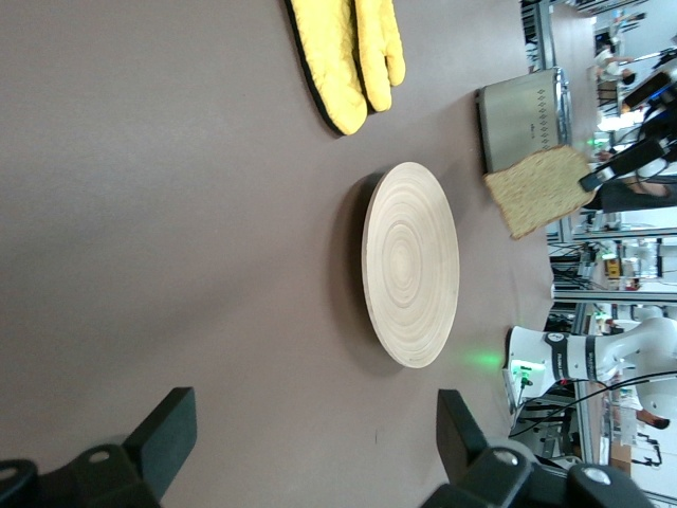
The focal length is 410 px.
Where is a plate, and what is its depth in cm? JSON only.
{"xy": [410, 264], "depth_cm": 64.9}
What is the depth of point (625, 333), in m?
1.01
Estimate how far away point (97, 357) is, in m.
0.29
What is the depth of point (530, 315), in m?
1.36
